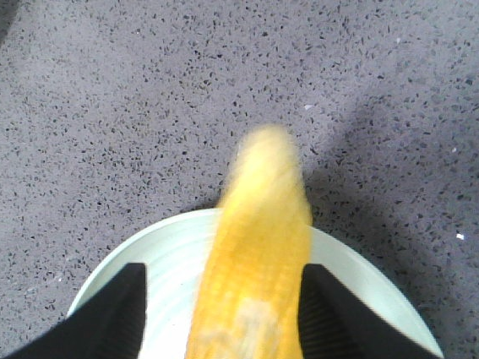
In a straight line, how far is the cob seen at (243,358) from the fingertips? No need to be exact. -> 0.05 metres
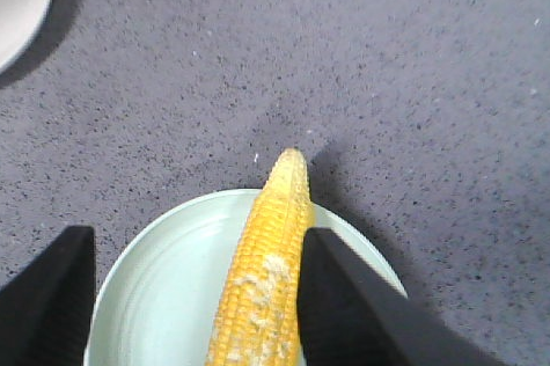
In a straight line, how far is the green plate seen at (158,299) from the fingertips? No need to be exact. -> 0.26 metres
